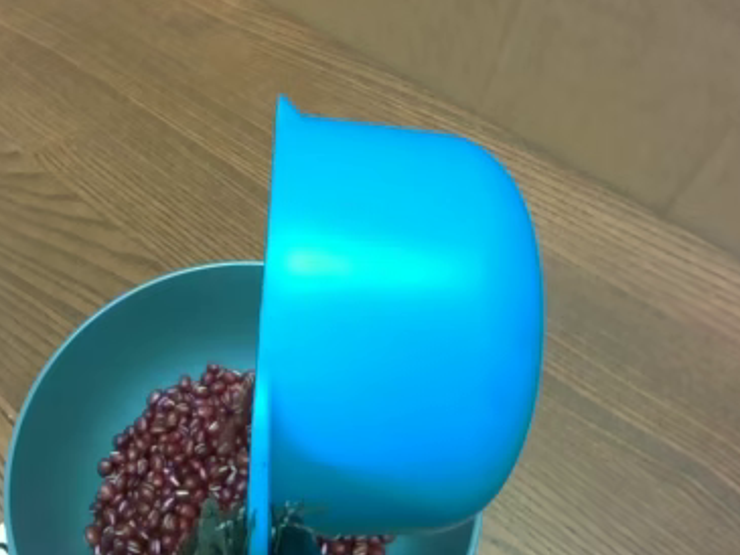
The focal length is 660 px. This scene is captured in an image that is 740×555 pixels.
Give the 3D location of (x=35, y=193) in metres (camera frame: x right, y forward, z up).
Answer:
(-0.221, 0.409, 0.056)

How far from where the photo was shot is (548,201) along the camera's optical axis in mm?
468

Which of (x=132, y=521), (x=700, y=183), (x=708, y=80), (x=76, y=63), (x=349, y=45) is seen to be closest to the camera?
(x=132, y=521)

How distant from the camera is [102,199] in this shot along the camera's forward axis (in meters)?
0.41

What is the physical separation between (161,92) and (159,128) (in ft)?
0.14

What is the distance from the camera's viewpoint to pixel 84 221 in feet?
1.32

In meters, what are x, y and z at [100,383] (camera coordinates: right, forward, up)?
(-0.114, 0.262, -0.045)

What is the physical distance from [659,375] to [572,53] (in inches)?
8.11

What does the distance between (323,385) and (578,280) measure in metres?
0.38

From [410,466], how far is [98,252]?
355 millimetres

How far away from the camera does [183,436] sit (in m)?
0.27

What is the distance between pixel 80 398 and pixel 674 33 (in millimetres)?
374

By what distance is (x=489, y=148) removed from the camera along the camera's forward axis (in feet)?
1.62

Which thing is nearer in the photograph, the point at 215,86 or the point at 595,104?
the point at 595,104

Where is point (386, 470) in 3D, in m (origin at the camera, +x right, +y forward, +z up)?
(0.002, 0.081, -0.024)

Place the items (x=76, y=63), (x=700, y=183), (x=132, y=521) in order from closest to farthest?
(x=132, y=521) → (x=700, y=183) → (x=76, y=63)

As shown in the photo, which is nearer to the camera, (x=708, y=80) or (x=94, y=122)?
(x=708, y=80)

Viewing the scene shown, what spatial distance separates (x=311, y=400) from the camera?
7.8 cm

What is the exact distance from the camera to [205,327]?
0.946 ft

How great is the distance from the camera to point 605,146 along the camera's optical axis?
47.0 centimetres

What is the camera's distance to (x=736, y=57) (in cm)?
39.5

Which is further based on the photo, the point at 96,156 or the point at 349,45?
the point at 349,45

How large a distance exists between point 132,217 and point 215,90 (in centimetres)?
13.8
